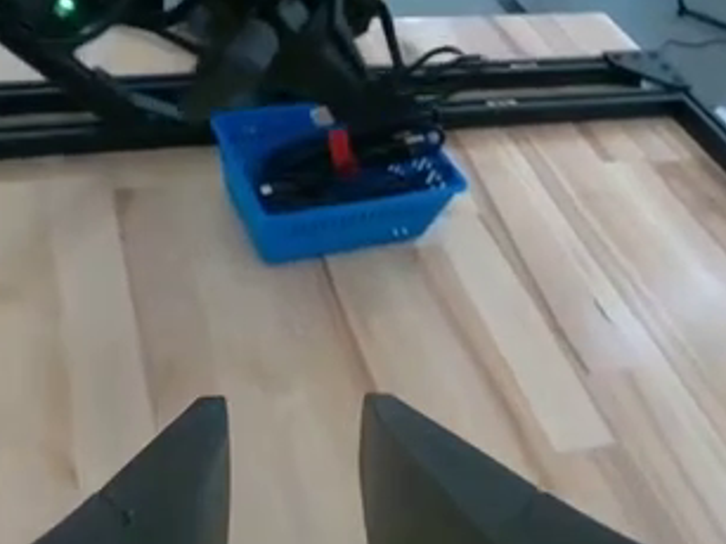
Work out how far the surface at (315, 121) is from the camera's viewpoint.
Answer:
22.7in
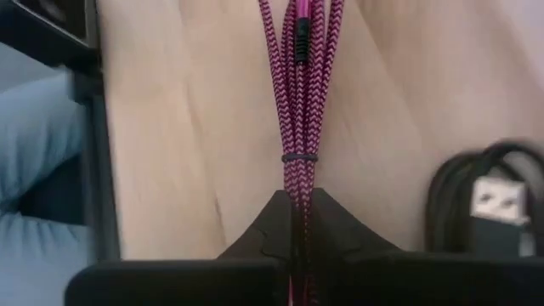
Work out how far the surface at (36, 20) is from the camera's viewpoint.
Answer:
5.3in
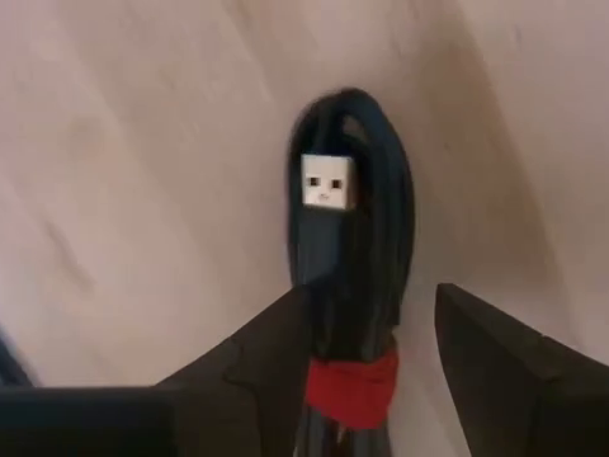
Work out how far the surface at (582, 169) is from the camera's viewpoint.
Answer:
3.7in
